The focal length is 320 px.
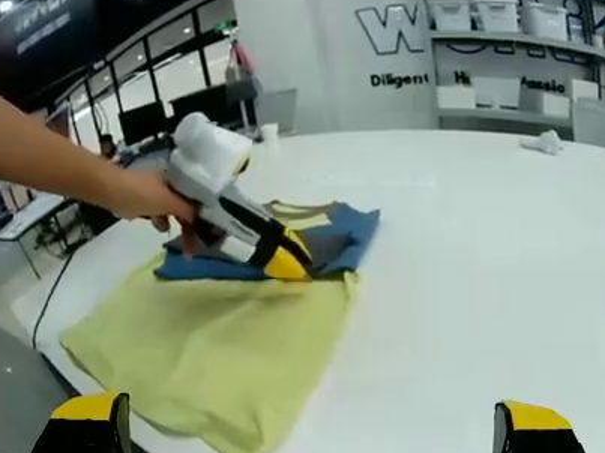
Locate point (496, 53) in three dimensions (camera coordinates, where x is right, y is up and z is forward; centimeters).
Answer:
(157.1, 148.3, 198.1)

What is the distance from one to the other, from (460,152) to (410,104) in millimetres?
2032

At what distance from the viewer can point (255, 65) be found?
2.652 meters

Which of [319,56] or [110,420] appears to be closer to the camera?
[110,420]

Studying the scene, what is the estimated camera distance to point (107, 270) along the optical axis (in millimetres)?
505

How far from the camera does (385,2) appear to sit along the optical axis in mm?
2186

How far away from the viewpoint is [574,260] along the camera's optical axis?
0.292 meters

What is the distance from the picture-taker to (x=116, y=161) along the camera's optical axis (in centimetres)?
245.9

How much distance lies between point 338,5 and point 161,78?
2.855m

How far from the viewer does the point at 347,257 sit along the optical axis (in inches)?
14.64

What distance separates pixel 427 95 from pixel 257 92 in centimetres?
149.5

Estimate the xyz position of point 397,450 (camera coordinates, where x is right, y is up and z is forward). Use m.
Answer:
(0.064, -0.148, 0.166)

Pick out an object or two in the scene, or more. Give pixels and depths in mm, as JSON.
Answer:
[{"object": "yellow cloth", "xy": [213, 347], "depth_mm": 290}, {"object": "table", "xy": [529, 287], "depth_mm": 276}]

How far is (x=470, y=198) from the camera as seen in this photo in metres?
0.497

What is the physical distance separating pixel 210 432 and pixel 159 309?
0.207 m

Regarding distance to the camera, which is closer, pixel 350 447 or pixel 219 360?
pixel 350 447

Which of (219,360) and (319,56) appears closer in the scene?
(219,360)

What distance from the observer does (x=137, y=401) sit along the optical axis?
23.3cm
